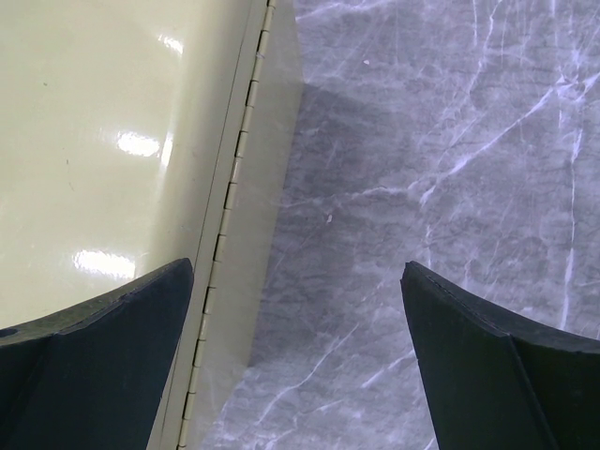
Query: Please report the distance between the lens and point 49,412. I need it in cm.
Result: Approx. 7.0cm
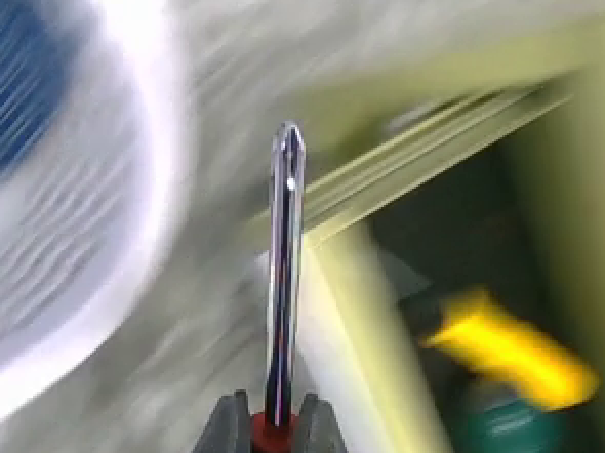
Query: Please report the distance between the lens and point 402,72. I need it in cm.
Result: Approx. 29.8cm
